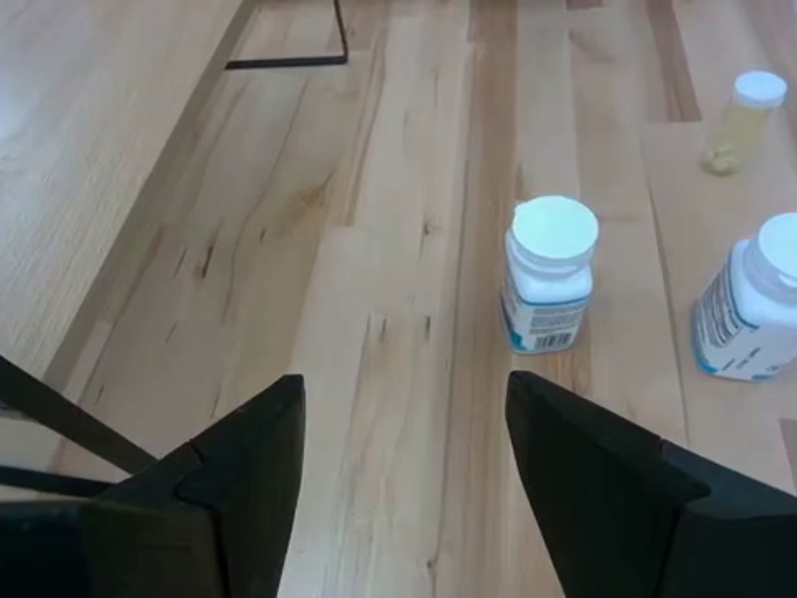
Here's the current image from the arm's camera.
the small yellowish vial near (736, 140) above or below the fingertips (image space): above
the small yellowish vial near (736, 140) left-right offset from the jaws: 0.228 meters right
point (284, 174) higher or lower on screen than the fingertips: higher
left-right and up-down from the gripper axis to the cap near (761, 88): 0.225 meters right and 0.068 meters up
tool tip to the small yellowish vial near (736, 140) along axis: 0.253 meters
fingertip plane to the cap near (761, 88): 0.238 meters
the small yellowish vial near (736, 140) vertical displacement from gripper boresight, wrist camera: 0.038 meters up
